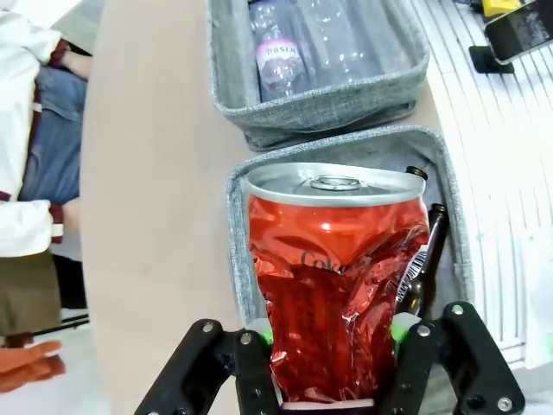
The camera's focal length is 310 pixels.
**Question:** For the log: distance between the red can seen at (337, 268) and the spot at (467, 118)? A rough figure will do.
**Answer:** 49 centimeters

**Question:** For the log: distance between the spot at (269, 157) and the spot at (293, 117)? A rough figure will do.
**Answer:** 5 centimeters

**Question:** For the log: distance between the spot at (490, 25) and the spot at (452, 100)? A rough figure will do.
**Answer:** 16 centimeters

